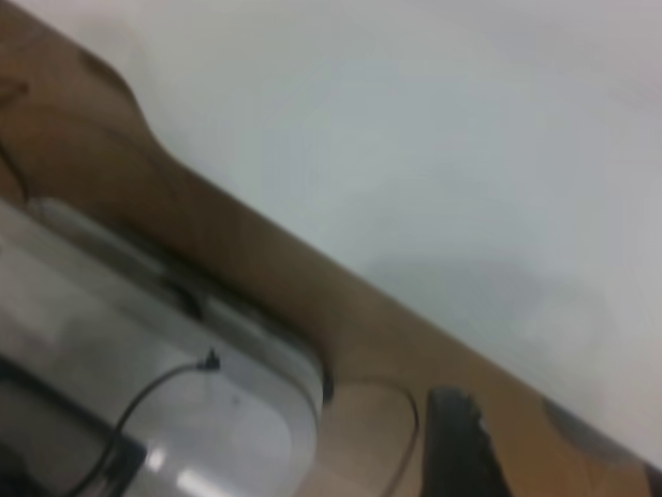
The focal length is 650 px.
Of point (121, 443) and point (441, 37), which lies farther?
point (121, 443)

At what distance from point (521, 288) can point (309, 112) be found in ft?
0.535

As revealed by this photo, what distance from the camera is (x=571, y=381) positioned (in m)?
0.390

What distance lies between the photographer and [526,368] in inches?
15.32

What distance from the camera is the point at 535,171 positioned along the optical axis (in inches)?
15.27

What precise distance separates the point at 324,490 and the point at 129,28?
0.947 m

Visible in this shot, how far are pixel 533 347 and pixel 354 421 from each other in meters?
0.805

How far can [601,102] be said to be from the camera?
386mm

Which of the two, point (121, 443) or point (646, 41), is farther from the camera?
point (121, 443)

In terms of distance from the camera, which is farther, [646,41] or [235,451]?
[235,451]

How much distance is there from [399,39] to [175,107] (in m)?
0.137

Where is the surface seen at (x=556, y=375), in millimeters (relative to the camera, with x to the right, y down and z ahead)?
(133, 75, 390)

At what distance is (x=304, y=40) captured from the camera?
384mm

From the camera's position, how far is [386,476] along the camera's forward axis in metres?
1.142

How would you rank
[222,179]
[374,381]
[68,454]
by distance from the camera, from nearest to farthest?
[222,179] → [68,454] → [374,381]

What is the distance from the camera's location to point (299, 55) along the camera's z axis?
384 millimetres

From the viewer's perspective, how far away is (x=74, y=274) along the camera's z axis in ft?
2.447

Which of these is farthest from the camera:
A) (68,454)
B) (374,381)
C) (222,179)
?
(374,381)

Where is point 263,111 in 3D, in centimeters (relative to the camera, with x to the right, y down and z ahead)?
(-4.0, -8.1, 38.3)

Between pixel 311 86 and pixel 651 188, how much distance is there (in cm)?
20.8

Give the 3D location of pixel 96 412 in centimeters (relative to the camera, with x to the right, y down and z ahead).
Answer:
(-26.6, 18.6, 73.9)

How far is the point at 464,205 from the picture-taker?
0.388 metres

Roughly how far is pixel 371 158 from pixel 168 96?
0.124m
